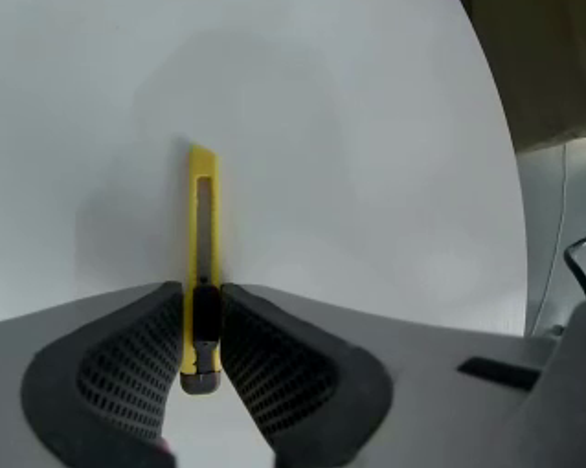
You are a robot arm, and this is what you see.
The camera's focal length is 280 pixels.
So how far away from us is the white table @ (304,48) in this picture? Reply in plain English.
From the lens, the white table @ (304,48) is about 12.4 cm away.
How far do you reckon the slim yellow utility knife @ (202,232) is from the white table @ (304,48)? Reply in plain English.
The distance from the slim yellow utility knife @ (202,232) to the white table @ (304,48) is 10.4 cm.
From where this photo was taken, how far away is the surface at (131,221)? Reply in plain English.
From the viewpoint of this photo, the surface at (131,221) is 10.2 cm away.
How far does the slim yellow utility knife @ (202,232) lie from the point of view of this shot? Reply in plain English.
Measured from the camera, the slim yellow utility knife @ (202,232) is 11.0 cm away.
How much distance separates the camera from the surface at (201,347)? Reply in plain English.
Relative to the camera, the surface at (201,347) sits at a depth of 11.3 cm.
